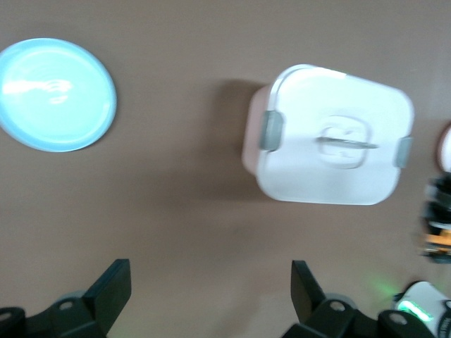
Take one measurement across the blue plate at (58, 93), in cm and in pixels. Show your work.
Real size ~ 18.6 cm
Edges: (58, 39), (58, 151)
Size in the image = 151 - 39 = 112 px
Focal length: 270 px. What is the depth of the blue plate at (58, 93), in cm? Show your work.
Depth = focal length * real size / size in the image = 270 * 18.6 / 112 = 44.8 cm
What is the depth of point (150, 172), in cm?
55.2
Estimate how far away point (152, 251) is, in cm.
58.6
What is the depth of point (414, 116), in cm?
75.7
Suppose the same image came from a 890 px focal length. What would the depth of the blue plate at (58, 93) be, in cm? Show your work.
Depth = focal length * real size / size in the image = 890 * 18.6 / 112 = 147.8 cm
